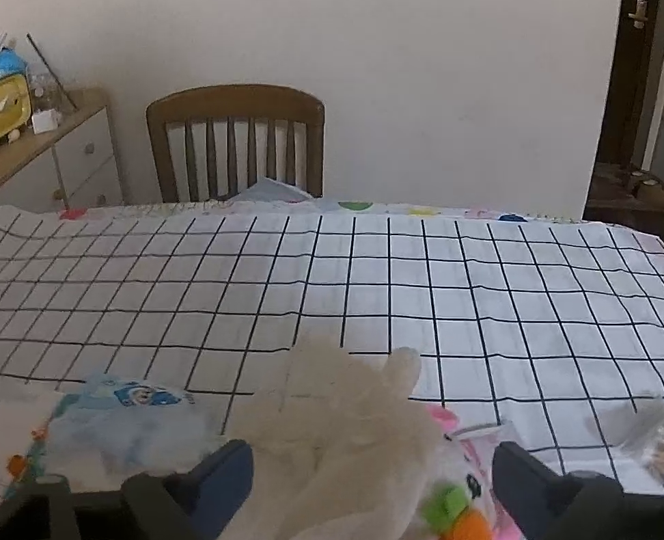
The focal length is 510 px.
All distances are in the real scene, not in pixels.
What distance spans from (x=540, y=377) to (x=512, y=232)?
9.22 inches

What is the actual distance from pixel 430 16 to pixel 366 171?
43.2 centimetres

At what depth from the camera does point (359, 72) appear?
1166 mm

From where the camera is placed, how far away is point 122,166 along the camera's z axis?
1292mm

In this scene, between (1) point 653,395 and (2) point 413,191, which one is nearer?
(1) point 653,395

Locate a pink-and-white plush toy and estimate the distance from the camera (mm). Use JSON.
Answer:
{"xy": [456, 521], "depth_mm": 180}

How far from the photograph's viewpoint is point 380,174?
1308 mm

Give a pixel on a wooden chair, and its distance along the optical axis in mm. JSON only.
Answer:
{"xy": [227, 142], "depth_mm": 1205}

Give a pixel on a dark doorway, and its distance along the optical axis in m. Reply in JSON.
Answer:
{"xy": [627, 57], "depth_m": 2.453}

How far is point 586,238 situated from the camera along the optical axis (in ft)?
1.796

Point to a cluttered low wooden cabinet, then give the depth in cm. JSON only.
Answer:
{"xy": [46, 166], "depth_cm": 91.4}

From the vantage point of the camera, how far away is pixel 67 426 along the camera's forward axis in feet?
0.994

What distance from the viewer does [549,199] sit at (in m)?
1.327

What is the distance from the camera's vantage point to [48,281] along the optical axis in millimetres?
503

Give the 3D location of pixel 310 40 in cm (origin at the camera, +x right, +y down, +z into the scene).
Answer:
(-6.0, -54.7, 112.7)

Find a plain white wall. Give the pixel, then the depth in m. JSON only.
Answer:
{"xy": [320, 2], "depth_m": 1.076}

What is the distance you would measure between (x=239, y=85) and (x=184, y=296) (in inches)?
31.17

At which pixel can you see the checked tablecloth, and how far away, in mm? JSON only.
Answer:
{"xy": [388, 275], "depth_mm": 484}

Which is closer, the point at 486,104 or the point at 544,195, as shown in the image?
the point at 486,104

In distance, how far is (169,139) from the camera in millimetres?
1215

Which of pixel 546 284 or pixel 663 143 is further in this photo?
pixel 663 143

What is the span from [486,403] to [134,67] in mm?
1187

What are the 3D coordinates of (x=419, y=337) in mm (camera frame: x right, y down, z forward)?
(71, 55, 409)
